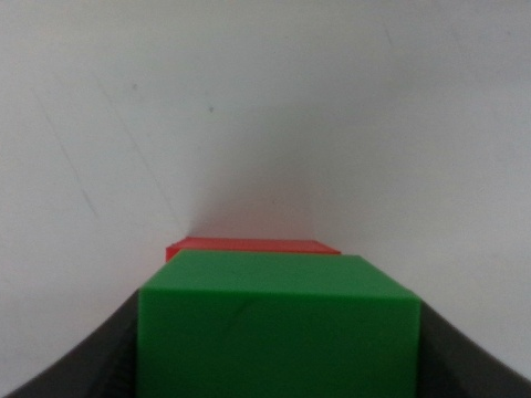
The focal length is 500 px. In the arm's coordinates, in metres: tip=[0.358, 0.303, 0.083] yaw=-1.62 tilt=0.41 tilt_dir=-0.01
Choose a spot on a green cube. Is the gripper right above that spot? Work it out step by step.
Green cube: at (276, 325)
Going straight down, the gripper lands at: (268, 331)
Gap right in the picture ~ 0.001 m
Gap up in the picture ~ 0.007 m
Picture right, in the arm's axes = (cos(yaw), sin(yaw)) = (cos(-1.62), sin(-1.62)) = (-0.049, -0.999)
Picture up, in the arm's axes = (-sin(yaw), cos(yaw)) = (0.999, -0.049)
Move = gap right * picture right + gap up * picture up = 0.001 * (-0.049, -0.999) + 0.007 * (0.999, -0.049) = (0.007, -0.001) m
Target = tip + move = (0.358, 0.303) + (0.007, -0.001) = (0.365, 0.302) m
Length of the move = sqrt(0.007**2 + (-0.001)**2) = 0.007 m
Lined up (within 0.02 m)? 0.007 < 0.02, so yes
